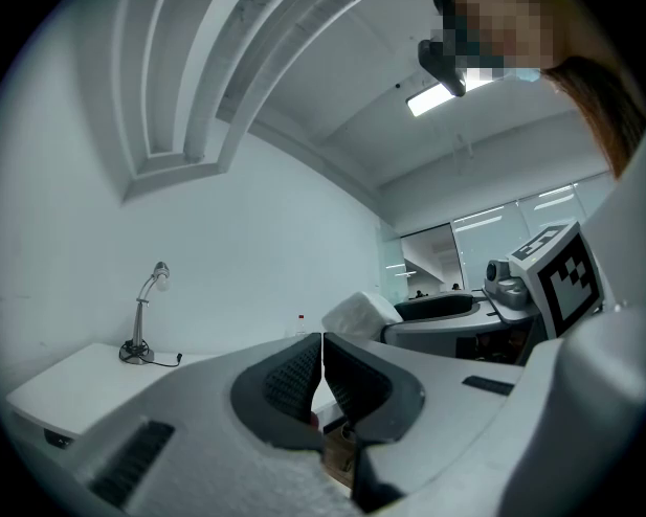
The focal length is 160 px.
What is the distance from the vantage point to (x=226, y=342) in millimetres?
729

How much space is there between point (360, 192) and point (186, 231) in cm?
240.8

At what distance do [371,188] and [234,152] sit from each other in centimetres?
245.4

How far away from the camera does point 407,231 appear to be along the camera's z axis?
8.230ft

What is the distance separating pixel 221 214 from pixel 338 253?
104.3cm

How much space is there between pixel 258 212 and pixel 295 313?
0.750m

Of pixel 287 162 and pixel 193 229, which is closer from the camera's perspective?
pixel 193 229

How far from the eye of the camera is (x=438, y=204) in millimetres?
2178

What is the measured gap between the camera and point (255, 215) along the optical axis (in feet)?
3.310

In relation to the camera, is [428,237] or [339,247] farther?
[428,237]

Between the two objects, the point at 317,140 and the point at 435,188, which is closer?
the point at 317,140

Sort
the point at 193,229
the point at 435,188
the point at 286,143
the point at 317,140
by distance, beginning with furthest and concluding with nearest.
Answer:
the point at 435,188 → the point at 317,140 → the point at 286,143 → the point at 193,229

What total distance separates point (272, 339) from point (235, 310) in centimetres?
30.4

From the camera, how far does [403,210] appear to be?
259.0 centimetres

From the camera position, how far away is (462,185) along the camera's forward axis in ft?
6.235

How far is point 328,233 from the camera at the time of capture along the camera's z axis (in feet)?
4.807

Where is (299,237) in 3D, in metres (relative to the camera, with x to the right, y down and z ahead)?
(-0.182, -0.170, 1.232)

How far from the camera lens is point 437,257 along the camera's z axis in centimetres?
327.0

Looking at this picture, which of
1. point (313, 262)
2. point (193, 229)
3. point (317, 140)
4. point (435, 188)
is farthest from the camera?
point (435, 188)

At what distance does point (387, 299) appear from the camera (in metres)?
2.008

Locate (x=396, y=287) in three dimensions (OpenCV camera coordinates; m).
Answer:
(1.082, 0.427, 2.198)

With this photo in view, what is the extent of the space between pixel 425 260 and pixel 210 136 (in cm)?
424.5

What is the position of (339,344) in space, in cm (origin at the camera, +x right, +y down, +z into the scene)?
(1.0, 5.1, 8.6)
